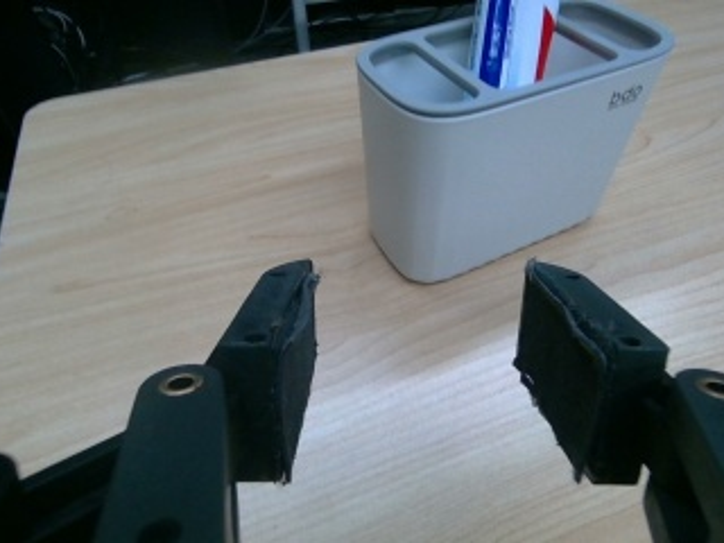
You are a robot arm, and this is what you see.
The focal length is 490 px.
At what distance from the camera does point x=609, y=91 appear in cm?
Answer:
22.6 cm, roughly.
quick q: the tube located at x=512, y=35 under 10 cm from the cam?
Answer:
no
Distance between the holder located at x=510, y=157 and point x=559, y=168 please
I need it in cm.
Answer:
That's roughly 4.2 cm.
Say which is nearer to the lens: point x=559, y=168 or point x=394, y=503.
Answer:
Point x=394, y=503 is nearer the lens.
Compute the norm of the vector from the tube located at x=512, y=35 to point x=118, y=351. I need it in cm.
Answer:
25.5 cm
what is distance of point x=722, y=123 to the camera
I need it in cm.
Answer:
Roughly 37.9 cm.
